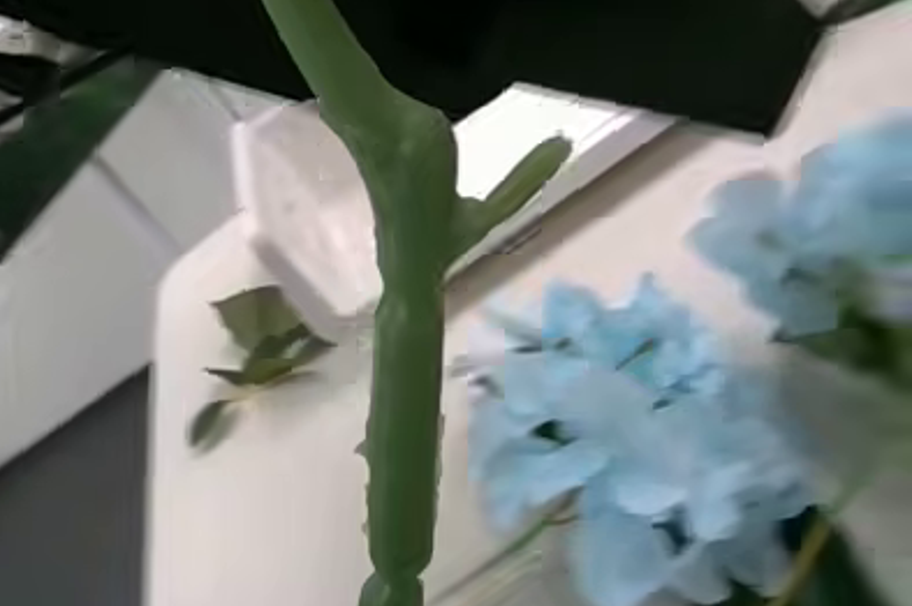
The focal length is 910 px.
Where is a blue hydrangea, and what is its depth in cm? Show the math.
Position in the image: (658, 456)
Edges: (471, 464), (774, 424)
Size in the image = √((774 − 471)² + (464 − 424)²) = 306 px
True size ≈ 11.8 cm
Distance from the camera = focal length × true size / size in the image = 910 × 11.8 / 306 = 35.1 cm
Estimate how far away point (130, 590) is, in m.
1.93
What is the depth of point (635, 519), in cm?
32.9
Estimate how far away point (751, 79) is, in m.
0.13
